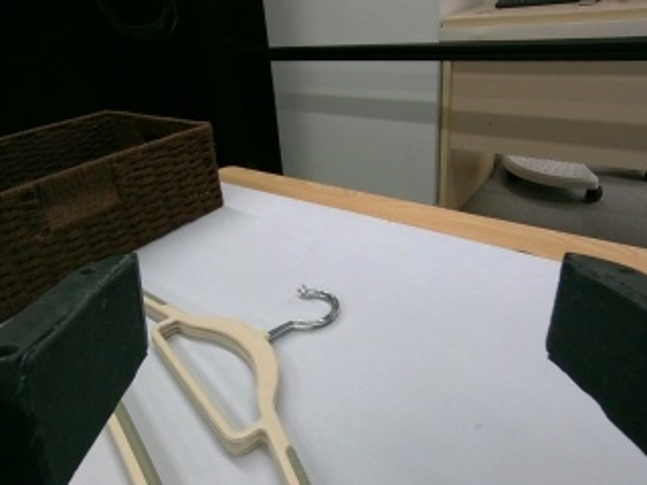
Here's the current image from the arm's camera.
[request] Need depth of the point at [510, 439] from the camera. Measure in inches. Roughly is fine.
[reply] 11 in
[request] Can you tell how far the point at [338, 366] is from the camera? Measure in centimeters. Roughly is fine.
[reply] 34 cm
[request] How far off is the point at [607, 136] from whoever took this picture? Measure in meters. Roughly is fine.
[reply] 1.27 m
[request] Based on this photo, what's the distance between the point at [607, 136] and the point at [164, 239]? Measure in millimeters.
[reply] 1277 mm
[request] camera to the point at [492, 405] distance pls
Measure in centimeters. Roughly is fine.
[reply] 30 cm
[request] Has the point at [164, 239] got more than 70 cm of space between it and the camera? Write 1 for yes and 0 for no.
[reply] 0
